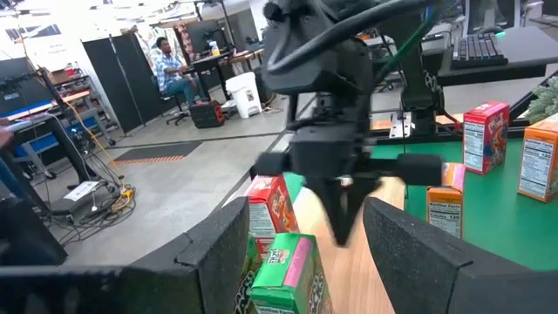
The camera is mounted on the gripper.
**Calculate the end-effector-frame translation, excluding approach, that aligns the gripper with the green cereal box at pixel x=289, y=291.**
left by 0.4 cm and down by 12.2 cm

**find the forward offset of the green cereal box at pixel x=289, y=291 from the fingertips along the gripper's pointing direction**
8.1 cm

